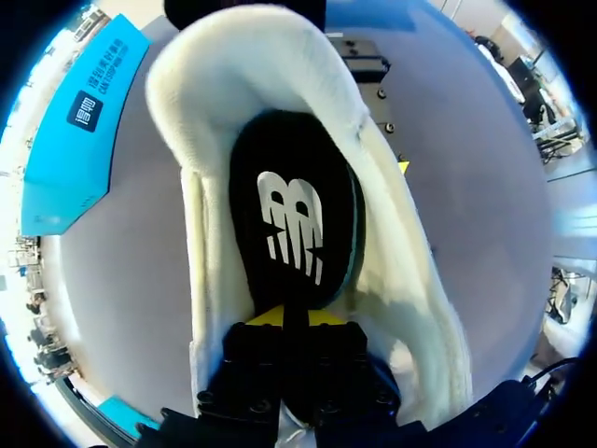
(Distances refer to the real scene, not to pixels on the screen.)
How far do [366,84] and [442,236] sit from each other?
0.124 metres

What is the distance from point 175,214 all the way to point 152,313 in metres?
0.111

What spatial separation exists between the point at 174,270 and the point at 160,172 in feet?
0.312

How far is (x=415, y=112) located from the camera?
0.424ft

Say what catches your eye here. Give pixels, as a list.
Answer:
- black insole (294, 215)

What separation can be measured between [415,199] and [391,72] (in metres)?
0.131

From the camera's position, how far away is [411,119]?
130 millimetres

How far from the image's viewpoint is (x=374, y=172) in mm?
50

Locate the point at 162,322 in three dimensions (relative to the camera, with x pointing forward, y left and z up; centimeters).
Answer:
(15.0, 13.7, -9.6)

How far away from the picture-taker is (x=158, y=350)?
15.1cm

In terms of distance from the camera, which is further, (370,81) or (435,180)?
(435,180)

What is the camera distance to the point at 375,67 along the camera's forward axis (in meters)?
0.068

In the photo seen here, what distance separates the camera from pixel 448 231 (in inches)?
4.94

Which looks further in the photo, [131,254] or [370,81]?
[131,254]

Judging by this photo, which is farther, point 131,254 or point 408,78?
point 131,254

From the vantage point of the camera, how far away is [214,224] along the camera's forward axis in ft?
0.200

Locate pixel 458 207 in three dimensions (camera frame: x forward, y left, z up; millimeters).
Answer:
(124, -136, 18)

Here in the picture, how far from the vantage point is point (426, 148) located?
12.8 centimetres
